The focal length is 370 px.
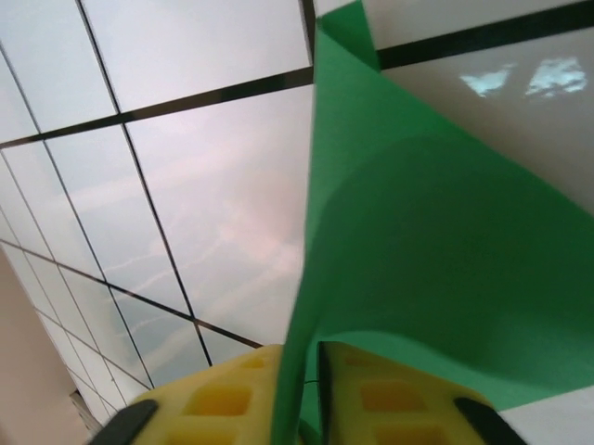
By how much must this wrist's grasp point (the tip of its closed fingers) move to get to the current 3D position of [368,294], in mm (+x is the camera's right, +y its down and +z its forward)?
(17, -17, 4)

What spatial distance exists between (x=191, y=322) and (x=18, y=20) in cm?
16.4

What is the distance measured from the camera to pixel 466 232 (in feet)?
0.25

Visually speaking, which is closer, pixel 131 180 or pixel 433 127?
pixel 433 127

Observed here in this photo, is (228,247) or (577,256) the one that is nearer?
(577,256)

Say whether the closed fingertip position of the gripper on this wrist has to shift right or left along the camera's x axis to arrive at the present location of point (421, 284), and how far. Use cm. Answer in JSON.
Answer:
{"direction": "right", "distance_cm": 2.8}

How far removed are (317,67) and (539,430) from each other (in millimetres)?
102

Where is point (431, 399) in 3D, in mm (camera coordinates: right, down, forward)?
(23, 30, 63)

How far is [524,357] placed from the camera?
0.08 metres

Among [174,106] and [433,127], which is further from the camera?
[174,106]

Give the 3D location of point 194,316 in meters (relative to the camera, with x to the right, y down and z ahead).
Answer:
(-0.051, 0.045, 0.183)

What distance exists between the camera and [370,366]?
0.246 feet

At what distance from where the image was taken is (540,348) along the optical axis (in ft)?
0.25

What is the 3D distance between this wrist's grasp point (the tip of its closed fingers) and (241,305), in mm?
62

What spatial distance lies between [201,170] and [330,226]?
2.28 inches

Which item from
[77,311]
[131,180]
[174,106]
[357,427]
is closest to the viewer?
[357,427]

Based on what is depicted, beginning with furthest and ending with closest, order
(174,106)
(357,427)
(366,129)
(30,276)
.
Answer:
(30,276) > (174,106) > (366,129) > (357,427)

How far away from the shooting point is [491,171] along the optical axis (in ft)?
0.22

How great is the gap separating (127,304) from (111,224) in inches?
2.58

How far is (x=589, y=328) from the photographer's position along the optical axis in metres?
0.07

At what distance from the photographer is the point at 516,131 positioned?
6.6 cm

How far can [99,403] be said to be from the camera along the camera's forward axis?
471 mm

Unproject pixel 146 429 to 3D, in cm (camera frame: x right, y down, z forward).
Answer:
(-2.3, 3.1, 5.6)

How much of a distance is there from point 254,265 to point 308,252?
0.03m

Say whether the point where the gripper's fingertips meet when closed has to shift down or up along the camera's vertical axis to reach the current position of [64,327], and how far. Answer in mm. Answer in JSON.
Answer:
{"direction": "down", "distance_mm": 79}

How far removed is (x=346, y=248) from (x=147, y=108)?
0.09 metres

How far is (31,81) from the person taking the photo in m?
0.19
